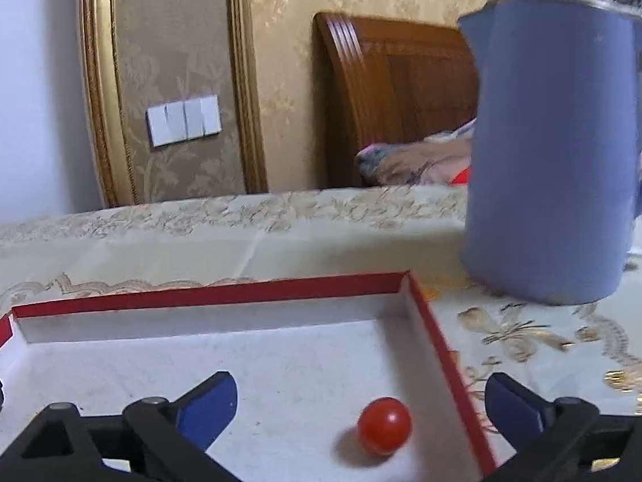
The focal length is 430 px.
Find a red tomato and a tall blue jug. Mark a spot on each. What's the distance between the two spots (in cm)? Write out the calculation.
Red tomato: pixel (383, 425), depth ≈ 17.7 cm
Tall blue jug: pixel (558, 193), depth ≈ 27.5 cm
Difference in the image plane ≈ 17.9 cm
Depth difference = 27.5 − 17.7 = 9.8 cm
Total distance = √(difference in the image plane² + depth difference²) = √(17.9² + 9.8²) = 20.4 cm
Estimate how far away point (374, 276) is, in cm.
27.7
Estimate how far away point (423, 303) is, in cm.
24.8
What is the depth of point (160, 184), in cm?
88.8
